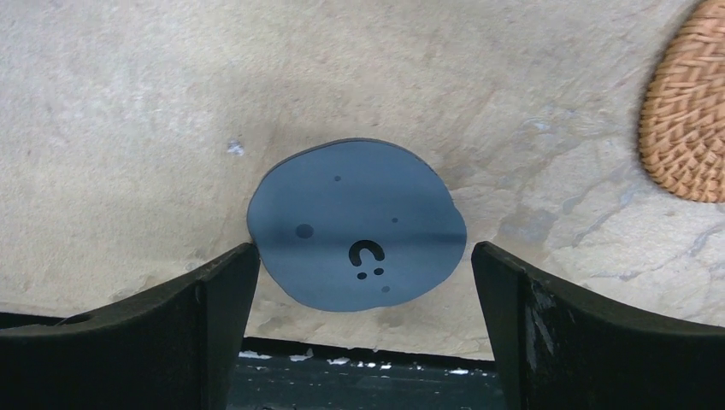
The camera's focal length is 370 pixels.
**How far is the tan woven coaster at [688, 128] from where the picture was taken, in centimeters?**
It's about 13.5 centimeters away.

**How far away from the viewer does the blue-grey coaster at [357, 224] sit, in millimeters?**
I'd estimate 142 millimeters.

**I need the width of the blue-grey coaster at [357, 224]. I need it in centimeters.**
Somewhere near 8.0 centimeters.

